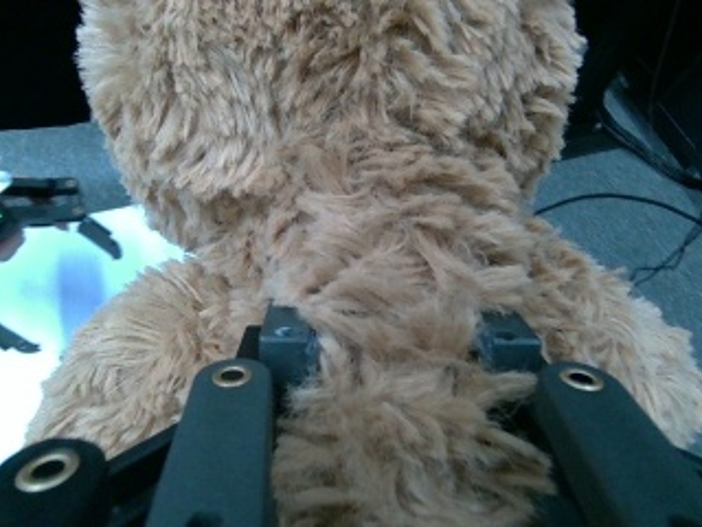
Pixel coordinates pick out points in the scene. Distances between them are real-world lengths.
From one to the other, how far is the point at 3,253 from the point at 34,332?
0.428ft

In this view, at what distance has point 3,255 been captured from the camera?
0.36 m

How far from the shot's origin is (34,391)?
43.0 centimetres

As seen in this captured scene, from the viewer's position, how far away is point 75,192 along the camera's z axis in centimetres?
36.8

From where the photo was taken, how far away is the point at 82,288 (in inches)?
18.85

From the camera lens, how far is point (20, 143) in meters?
1.29

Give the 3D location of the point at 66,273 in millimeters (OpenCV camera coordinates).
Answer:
(-298, 10, 486)

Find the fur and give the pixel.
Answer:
[338, 220]

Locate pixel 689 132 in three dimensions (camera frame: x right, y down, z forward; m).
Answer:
(1.008, -0.389, 1.452)

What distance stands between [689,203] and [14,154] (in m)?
1.98

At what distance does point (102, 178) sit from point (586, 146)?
1457 mm

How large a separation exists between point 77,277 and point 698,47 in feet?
5.36

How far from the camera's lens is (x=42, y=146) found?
4.247ft

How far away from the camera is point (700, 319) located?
1.30 meters

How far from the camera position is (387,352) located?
0.262 feet

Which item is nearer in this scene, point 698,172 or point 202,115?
point 202,115

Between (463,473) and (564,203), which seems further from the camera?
(564,203)

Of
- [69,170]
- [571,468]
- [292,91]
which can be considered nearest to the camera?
[571,468]
